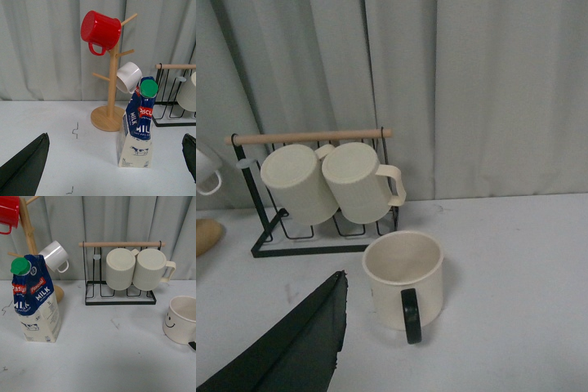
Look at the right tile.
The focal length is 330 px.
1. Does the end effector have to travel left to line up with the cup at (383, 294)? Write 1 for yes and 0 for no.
1
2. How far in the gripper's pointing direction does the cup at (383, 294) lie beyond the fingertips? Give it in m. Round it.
0.18 metres
